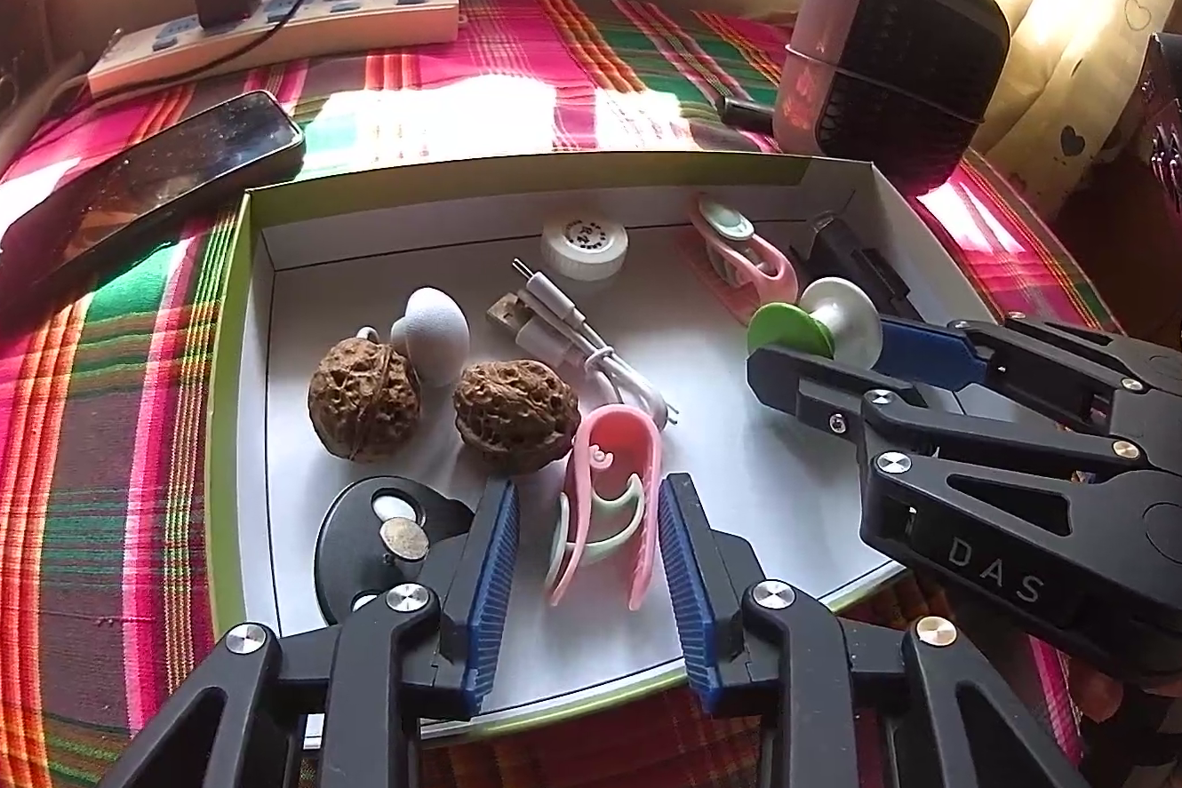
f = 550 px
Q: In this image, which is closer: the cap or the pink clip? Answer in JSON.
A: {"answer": "pink clip"}
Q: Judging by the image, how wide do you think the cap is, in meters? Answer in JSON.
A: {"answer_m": 0.026}
